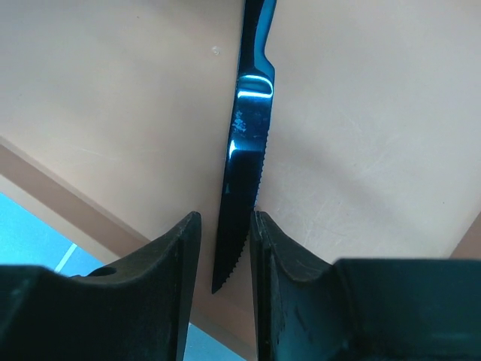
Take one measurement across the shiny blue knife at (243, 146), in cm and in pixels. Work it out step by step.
Actual size: about 1.9 cm
Edge pixels: (228, 144), (264, 149)
Size in the image = sqrt((264 - 228)^2 + (149 - 144)^2) = 36 px
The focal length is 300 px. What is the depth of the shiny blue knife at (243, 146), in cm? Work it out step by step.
Distance = focal length * actual size / size in the image = 300 * 1.9 / 36 = 15.8 cm
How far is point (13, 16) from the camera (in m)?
0.154
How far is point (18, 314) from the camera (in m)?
0.030
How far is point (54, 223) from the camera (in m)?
0.137
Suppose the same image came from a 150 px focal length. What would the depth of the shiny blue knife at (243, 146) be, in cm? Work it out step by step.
Distance = focal length * actual size / size in the image = 150 * 1.9 / 36 = 7.9 cm
